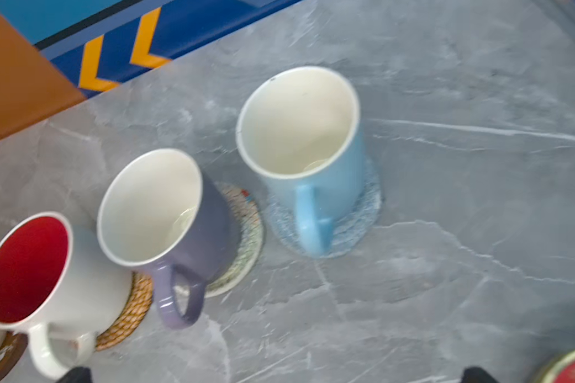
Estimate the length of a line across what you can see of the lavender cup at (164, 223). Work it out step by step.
Physical span ≈ 10.9 cm
Opposite edges: (120, 172), (212, 280)
Apparent span = √((212 − 120)² + (280 − 172)²) = 142 px
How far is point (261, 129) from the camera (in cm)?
27.3
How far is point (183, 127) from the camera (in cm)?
43.1
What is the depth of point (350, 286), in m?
0.294
